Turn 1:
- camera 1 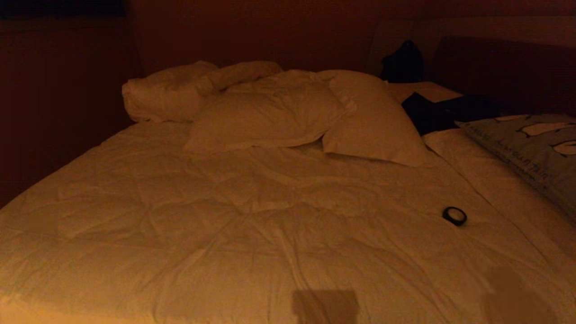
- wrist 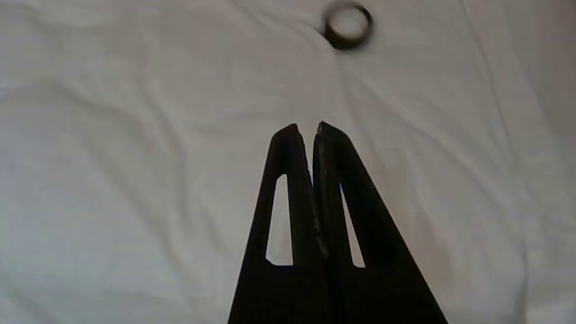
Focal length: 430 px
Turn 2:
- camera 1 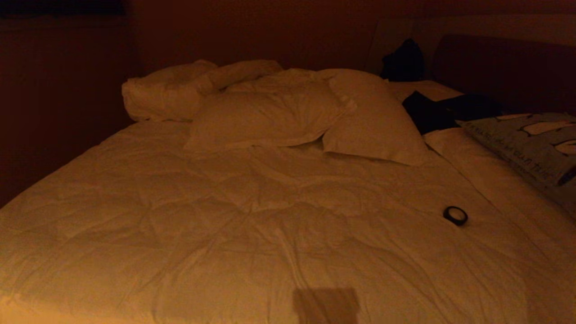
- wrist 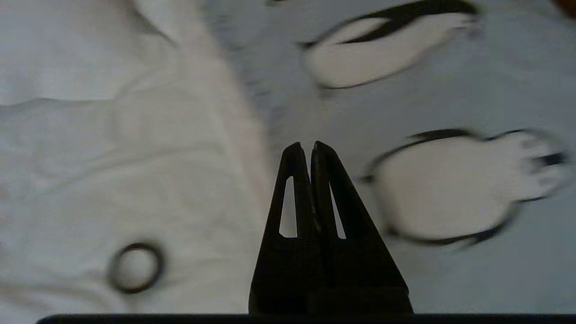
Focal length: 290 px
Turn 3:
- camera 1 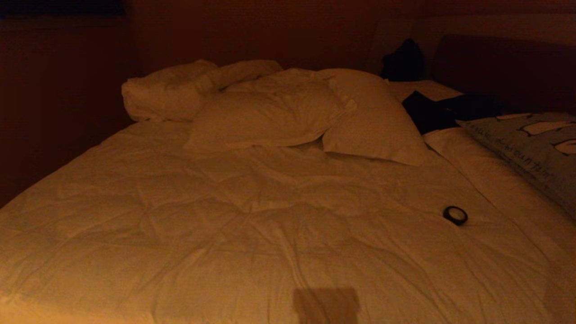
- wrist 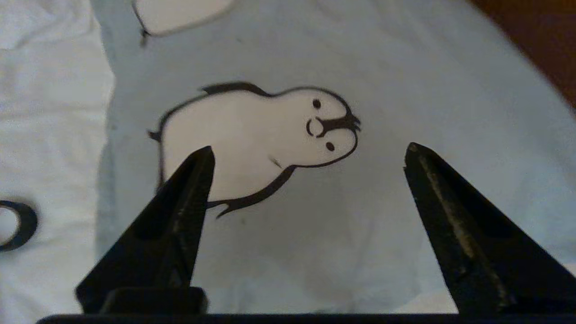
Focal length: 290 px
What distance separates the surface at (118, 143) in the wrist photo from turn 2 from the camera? 39.6 centimeters
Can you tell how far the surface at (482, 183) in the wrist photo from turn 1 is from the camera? 38.1 centimeters
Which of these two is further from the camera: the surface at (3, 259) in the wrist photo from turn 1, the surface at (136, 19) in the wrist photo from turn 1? the surface at (136, 19) in the wrist photo from turn 1
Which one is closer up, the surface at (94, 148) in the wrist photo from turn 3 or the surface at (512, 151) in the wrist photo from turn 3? the surface at (512, 151) in the wrist photo from turn 3
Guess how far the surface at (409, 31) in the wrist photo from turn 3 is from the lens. 30.3 centimeters
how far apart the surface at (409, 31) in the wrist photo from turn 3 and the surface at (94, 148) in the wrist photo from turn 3 39.9 centimeters
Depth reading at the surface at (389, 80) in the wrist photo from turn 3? 28.8 centimeters
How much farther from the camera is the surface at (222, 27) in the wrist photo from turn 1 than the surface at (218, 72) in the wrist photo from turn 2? 7.2 centimeters
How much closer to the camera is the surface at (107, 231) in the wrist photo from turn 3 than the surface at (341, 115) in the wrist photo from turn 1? 8.1 centimeters
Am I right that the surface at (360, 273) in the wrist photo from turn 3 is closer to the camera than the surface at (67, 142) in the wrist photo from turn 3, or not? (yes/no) yes
